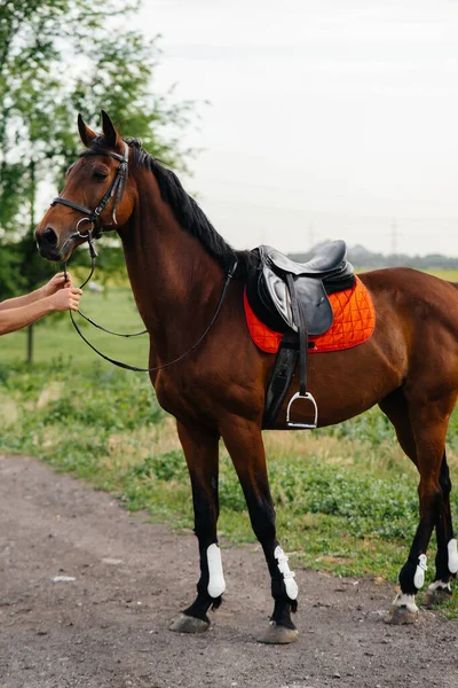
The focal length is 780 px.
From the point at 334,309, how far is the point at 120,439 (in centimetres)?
504

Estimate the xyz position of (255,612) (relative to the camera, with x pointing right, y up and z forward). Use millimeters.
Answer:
(162, -1613, 4691)

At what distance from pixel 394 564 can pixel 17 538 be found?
10.2ft

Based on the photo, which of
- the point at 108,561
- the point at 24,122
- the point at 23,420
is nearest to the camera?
the point at 108,561

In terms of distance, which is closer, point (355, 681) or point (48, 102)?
point (355, 681)

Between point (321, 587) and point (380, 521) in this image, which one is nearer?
point (321, 587)

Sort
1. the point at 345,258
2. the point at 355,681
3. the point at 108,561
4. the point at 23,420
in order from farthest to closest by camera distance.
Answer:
the point at 23,420
the point at 108,561
the point at 345,258
the point at 355,681

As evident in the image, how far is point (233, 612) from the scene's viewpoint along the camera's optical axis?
4703mm

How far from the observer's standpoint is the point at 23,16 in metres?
17.5

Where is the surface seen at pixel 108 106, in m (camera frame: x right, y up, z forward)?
(-2.72, 5.34, 17.56)

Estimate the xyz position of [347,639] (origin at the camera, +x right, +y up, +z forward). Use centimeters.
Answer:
(64, -159, 422)

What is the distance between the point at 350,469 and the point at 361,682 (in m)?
3.81

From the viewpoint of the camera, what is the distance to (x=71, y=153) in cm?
1762

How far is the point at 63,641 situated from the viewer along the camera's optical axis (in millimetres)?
4266

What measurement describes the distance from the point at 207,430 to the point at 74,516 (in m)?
3.15

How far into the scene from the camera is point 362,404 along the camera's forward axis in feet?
15.1

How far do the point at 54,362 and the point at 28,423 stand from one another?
18.8 feet

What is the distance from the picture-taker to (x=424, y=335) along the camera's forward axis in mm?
4746

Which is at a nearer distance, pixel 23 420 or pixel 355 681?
pixel 355 681

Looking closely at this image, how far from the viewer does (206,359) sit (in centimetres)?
414

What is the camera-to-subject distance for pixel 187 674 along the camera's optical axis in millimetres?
3762

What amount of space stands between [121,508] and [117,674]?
11.4 ft

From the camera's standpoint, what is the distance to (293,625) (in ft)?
13.9
